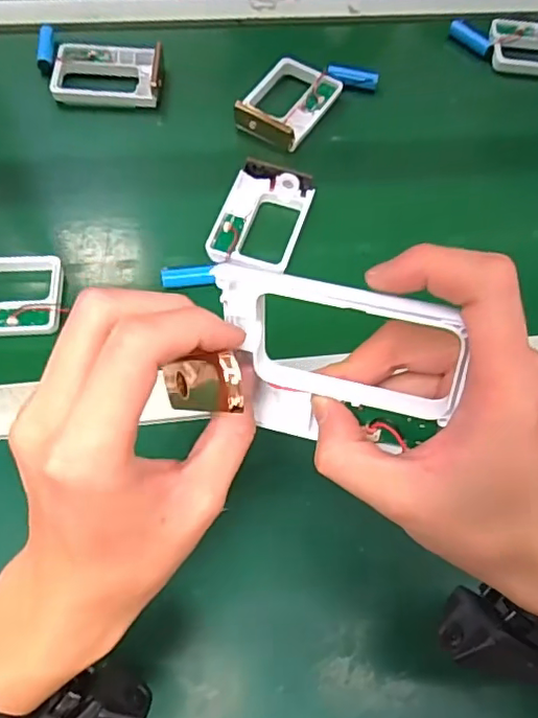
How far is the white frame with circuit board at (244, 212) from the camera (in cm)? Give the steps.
Opposite edges: (279, 167), (242, 265)
True size ≈ 8.8 cm
Size in pixels = √((279 - 242)² + (265 - 167)²) = 105 px
Focal length ≈ 590 px
Depth = focal length × true size / size in pixels = 590 × 8.8 / 105 = 49.4 cm
